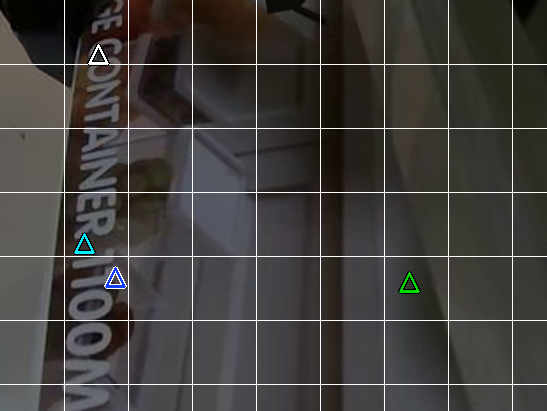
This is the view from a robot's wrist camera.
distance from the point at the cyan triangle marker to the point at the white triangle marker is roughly 1.0 inches
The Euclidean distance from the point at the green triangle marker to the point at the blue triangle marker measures 1.3 inches.
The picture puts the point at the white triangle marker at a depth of 3.4 inches.
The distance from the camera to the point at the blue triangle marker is 3.0 inches.
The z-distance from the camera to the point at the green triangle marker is 3.3 inches.
